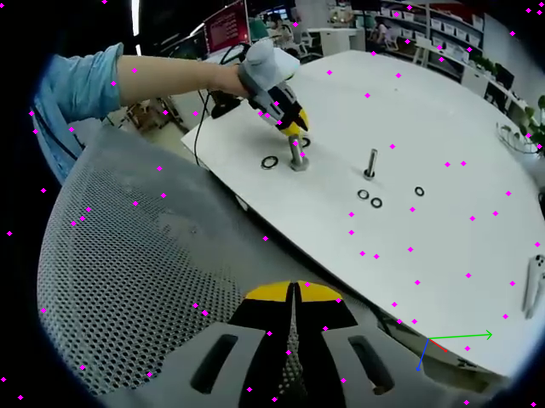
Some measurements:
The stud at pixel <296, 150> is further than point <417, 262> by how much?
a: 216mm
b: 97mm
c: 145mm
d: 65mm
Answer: b
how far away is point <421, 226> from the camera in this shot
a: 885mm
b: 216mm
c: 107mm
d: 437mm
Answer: b
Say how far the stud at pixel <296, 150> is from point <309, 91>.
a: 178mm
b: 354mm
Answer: b
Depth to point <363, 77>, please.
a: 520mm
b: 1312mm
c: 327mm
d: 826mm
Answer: a
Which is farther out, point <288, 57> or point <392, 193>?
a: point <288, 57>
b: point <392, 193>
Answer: b
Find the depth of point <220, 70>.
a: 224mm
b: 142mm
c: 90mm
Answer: a
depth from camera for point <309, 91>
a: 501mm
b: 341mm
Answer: a
